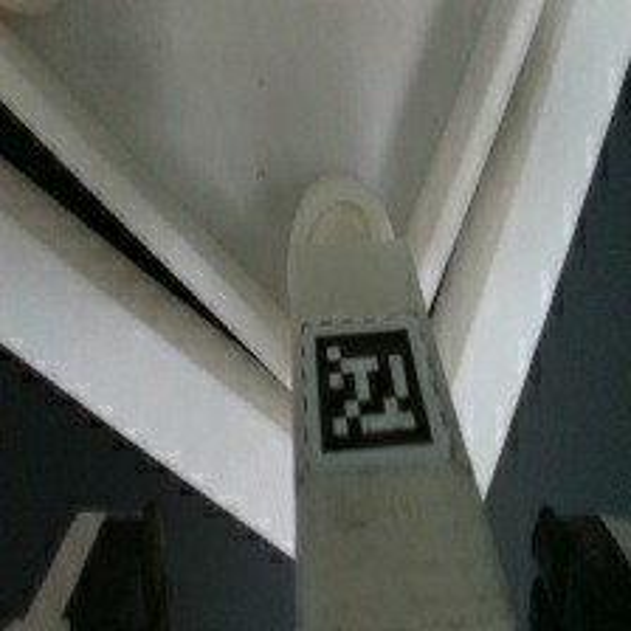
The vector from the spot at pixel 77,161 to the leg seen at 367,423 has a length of 9.0 centimeters.
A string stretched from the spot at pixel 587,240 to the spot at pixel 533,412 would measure 4.1 centimeters.
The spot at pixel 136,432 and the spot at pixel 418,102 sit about 10.9 centimeters from each other.
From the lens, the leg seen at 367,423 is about 8.1 centimeters away.
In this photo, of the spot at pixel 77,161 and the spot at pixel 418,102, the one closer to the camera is the spot at pixel 77,161.
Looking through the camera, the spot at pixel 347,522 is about 7.0 centimeters away.
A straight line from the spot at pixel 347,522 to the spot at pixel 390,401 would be 1.9 centimeters long.
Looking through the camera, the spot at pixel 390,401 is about 8.4 centimeters away.
